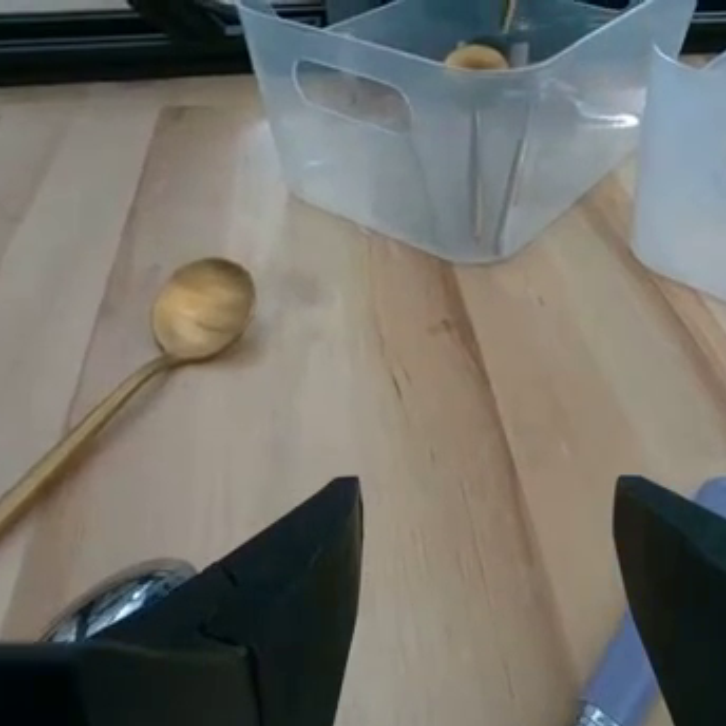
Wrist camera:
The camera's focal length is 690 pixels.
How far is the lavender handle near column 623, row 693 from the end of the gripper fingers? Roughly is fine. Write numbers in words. Seven centimetres.
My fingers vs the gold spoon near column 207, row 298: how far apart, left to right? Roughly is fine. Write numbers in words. Left: nine centimetres.
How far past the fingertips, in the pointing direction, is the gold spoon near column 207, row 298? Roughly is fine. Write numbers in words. Thirteen centimetres.
